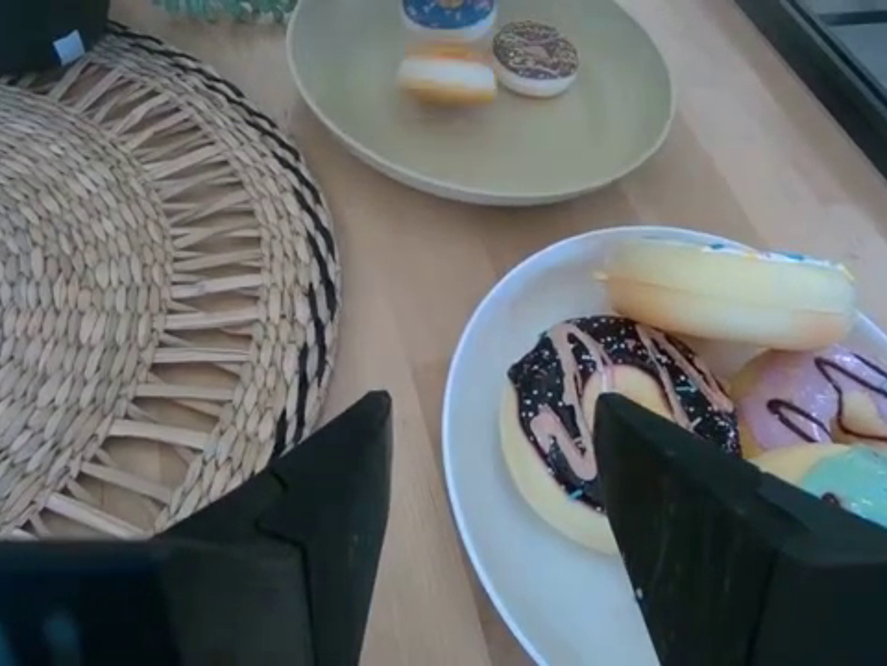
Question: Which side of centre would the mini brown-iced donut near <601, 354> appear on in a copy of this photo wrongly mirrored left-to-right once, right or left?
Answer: left

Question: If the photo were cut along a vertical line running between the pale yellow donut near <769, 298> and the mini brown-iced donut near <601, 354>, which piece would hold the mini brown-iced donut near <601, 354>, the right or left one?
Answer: left

